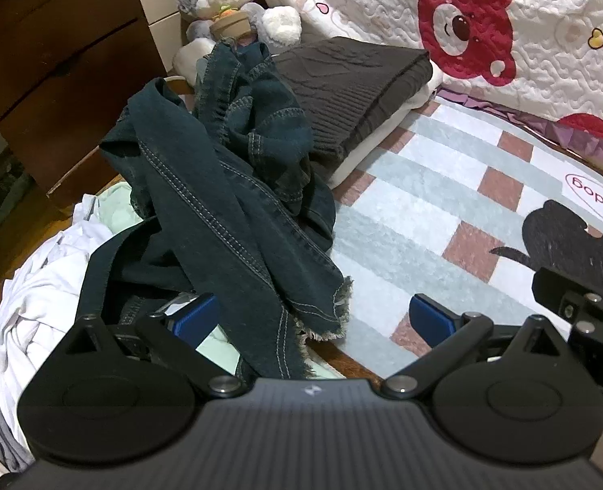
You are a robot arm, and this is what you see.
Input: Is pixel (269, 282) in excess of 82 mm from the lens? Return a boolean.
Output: true
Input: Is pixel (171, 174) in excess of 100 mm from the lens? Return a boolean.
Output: true
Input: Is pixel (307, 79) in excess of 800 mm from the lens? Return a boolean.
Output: false
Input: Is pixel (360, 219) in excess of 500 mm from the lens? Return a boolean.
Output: false
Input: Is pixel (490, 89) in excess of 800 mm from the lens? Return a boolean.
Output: false
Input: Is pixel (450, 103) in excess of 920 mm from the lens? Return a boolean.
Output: false
